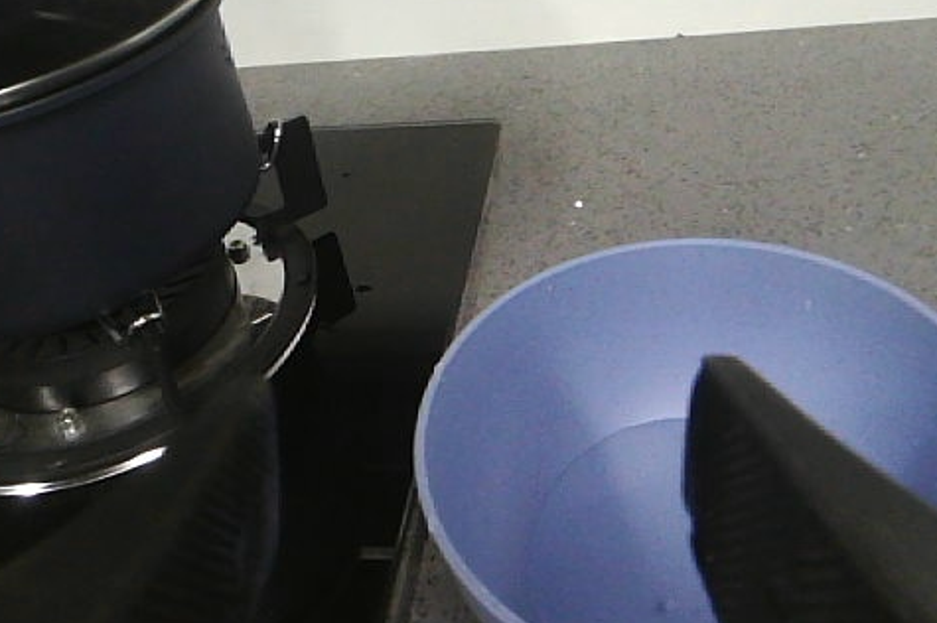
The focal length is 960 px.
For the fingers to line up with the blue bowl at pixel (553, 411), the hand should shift 1.0 inches right.
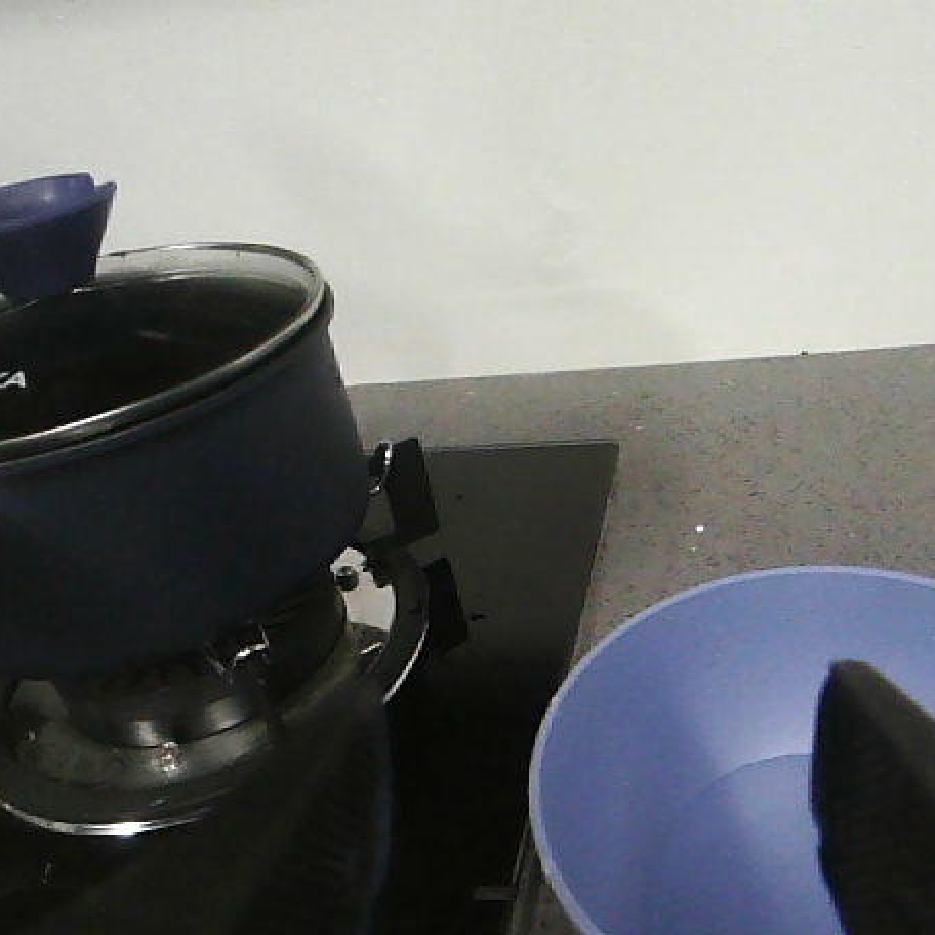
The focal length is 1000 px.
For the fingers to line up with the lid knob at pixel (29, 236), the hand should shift 7.2 inches left.
